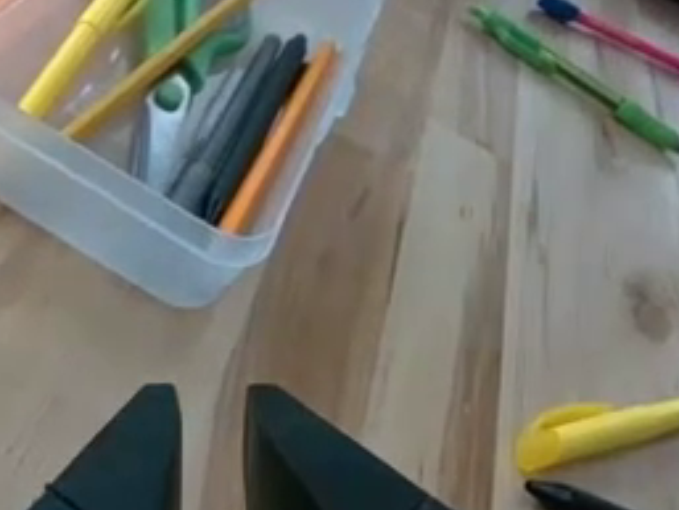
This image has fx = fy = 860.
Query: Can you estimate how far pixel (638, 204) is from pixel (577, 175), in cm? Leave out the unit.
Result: 3.4
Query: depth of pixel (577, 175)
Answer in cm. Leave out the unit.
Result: 43.8
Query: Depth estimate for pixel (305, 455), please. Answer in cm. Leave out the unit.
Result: 8.5
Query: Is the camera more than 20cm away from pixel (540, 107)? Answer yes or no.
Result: yes
